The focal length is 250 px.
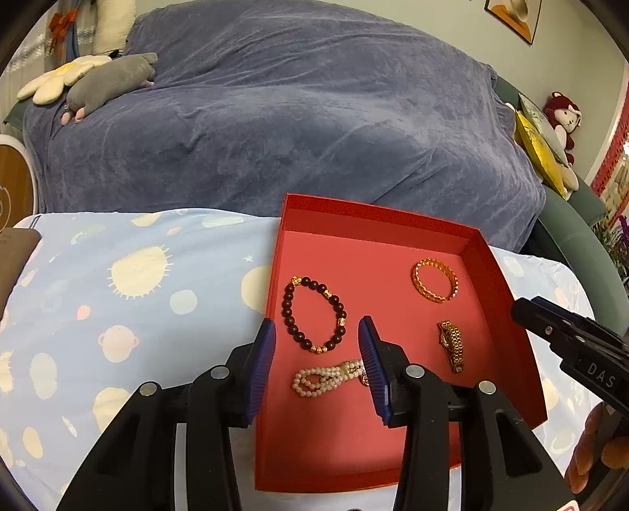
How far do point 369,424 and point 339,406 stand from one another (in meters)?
0.028

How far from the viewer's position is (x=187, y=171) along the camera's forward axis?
617mm

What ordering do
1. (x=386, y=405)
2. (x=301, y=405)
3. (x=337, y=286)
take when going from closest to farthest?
1. (x=386, y=405)
2. (x=301, y=405)
3. (x=337, y=286)

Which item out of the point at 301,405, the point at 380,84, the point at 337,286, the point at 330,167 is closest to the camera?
the point at 301,405

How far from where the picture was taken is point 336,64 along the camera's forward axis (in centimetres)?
77.6

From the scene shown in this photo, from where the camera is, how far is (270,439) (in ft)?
0.442

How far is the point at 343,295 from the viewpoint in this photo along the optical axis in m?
0.227

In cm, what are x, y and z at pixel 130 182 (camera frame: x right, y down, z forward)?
(-57.0, -23.3, 59.5)

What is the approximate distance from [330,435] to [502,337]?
20.1 centimetres

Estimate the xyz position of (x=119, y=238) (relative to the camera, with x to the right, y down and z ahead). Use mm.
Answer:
(-218, -22, 215)

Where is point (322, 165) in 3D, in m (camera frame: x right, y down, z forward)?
(0.021, -0.243, 0.645)

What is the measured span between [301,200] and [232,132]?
18.57 inches

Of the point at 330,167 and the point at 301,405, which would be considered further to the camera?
the point at 330,167

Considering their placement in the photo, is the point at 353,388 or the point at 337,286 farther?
the point at 337,286

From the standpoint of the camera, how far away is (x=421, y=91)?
858 mm

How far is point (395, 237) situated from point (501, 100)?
60.43 inches

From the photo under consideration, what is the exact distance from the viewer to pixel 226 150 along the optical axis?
0.594 m

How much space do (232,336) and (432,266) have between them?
229 mm

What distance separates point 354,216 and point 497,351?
0.716ft

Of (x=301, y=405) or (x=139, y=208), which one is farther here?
(x=139, y=208)

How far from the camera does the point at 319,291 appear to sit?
223 mm

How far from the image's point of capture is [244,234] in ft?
0.837

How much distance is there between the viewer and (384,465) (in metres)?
0.129
